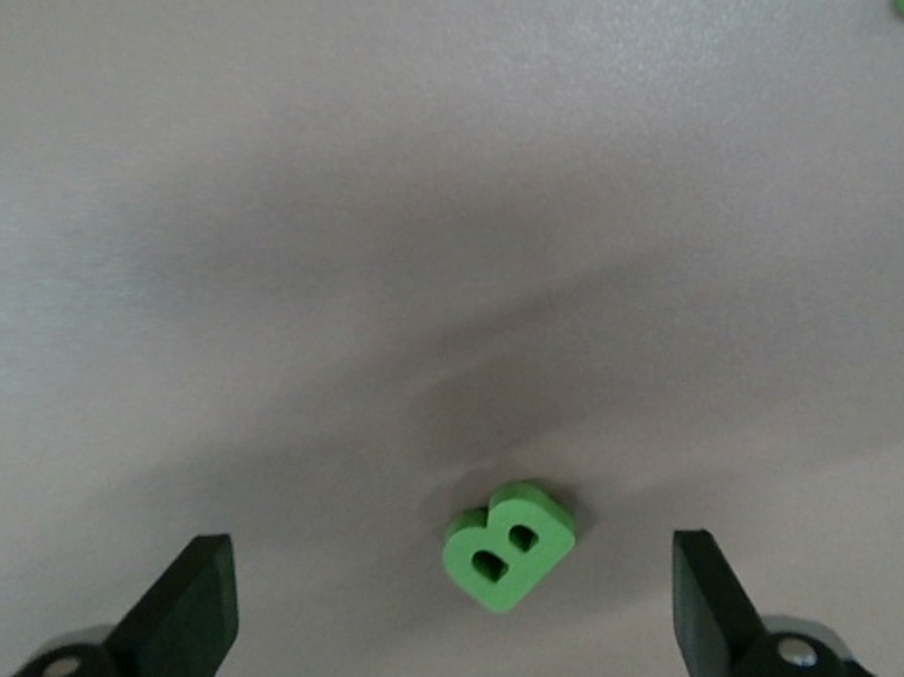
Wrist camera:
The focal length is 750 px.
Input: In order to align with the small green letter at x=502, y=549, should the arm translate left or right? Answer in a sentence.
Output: For alignment with the small green letter at x=502, y=549, the direction of travel is right.
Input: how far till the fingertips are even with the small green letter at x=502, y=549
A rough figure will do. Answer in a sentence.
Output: The small green letter at x=502, y=549 lies ahead of the gripper tips, along the gripper axis, by 27 millimeters.
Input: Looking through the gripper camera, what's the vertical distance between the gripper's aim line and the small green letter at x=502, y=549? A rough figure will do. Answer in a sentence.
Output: In the eye-in-hand camera, the up/down gap between the gripper's aim and the small green letter at x=502, y=549 is 15 millimeters down.
